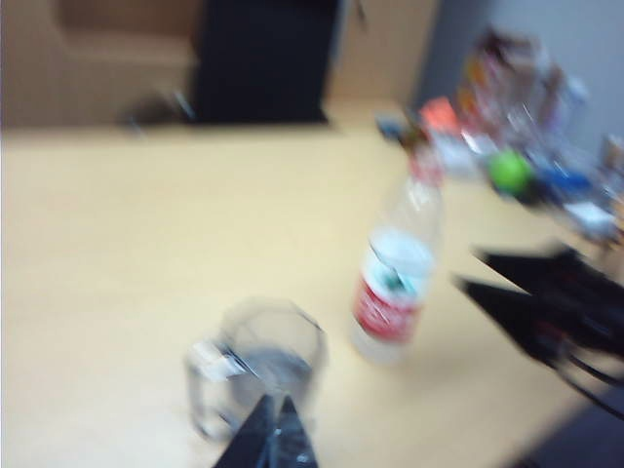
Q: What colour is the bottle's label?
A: The bottle's label is red and white.
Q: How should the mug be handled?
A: Grip it gently and keep it upright
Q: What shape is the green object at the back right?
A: Roughly round
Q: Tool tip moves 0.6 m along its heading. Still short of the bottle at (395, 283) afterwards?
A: no
